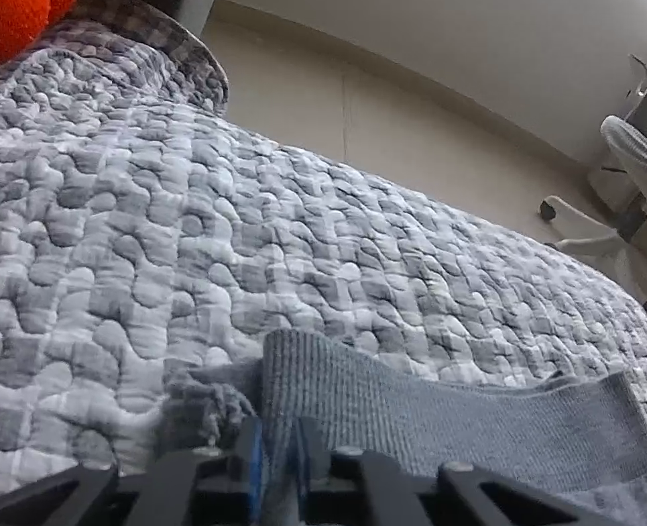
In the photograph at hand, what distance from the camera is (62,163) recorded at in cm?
24.4

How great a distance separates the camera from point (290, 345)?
0.189 m

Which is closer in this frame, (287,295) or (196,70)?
(287,295)

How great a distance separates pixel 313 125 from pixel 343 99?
32.4 centimetres

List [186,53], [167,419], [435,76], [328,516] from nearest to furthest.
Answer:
[328,516] → [167,419] → [186,53] → [435,76]

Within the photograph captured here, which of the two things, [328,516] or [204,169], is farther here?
[204,169]

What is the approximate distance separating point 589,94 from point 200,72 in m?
2.151

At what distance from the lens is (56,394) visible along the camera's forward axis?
161 millimetres

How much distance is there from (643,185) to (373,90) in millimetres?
1095

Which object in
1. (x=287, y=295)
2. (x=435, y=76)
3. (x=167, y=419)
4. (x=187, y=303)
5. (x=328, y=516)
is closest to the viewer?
(x=328, y=516)

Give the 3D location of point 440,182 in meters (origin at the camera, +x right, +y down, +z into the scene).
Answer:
(0.372, -0.258, 1.550)

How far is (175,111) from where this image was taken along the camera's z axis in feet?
1.192

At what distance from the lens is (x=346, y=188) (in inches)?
14.53

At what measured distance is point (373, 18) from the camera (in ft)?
6.333

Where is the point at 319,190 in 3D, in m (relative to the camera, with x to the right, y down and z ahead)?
(-0.002, -0.051, 0.351)

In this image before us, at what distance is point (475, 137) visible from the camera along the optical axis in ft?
6.643

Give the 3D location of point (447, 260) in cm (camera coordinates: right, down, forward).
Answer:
(8.8, -0.3, 34.8)

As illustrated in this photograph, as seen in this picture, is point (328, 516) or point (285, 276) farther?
point (285, 276)

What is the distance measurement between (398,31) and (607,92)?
3.430 ft

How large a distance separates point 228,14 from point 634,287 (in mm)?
1862

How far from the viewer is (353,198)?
361mm

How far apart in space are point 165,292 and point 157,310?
0.012 meters

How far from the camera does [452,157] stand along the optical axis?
5.742 ft
